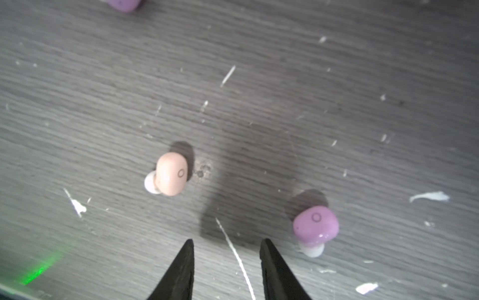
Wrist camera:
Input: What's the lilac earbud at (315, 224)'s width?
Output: 0.9 inches
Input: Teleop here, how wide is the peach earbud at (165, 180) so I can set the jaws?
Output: 0.7 inches
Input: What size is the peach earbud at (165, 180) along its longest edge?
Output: 1.0 inches
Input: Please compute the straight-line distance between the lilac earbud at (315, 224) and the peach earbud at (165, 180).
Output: 3.1 inches
